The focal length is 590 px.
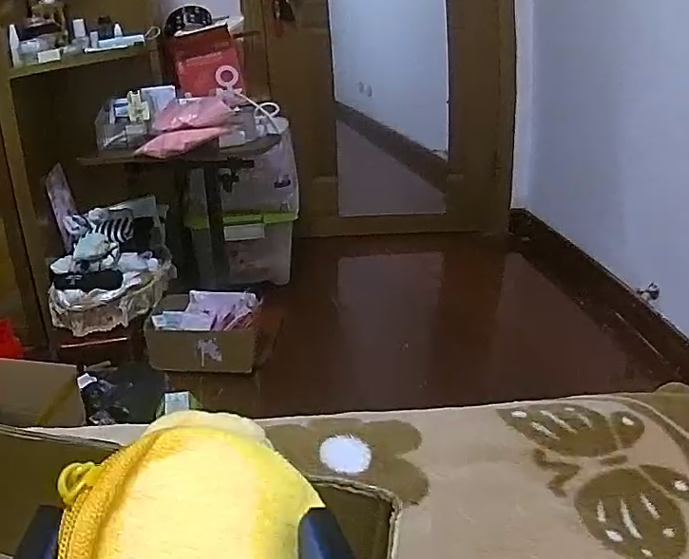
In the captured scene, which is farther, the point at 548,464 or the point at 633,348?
the point at 633,348

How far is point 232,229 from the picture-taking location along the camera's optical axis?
1.479 metres

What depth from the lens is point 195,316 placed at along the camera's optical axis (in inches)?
48.70

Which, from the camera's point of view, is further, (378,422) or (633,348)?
(633,348)

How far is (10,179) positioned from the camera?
1.121m

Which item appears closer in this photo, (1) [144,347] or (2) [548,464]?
(2) [548,464]

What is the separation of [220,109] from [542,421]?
87.4 centimetres

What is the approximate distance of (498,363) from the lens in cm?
139.7

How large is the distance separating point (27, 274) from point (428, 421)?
3.710 feet

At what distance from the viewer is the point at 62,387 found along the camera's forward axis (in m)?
0.758

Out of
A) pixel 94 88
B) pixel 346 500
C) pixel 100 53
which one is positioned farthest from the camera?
pixel 94 88

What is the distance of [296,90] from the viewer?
5.859ft

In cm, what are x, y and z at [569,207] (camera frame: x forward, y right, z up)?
(182.2, 74.6, 25.1)

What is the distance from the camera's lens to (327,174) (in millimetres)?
1924

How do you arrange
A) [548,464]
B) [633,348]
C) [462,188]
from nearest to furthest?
[548,464] → [633,348] → [462,188]

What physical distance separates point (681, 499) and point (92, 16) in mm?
1466

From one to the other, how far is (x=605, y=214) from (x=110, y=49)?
1.394m

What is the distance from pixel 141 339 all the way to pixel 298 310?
1.581ft

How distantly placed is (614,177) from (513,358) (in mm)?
638

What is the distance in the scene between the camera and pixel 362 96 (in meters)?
1.904

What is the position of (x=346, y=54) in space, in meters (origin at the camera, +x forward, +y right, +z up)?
(1.840, 0.040, 0.736)

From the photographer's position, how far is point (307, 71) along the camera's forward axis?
1.774 m

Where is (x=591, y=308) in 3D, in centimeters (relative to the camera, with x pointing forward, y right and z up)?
(166.5, 75.3, -6.1)
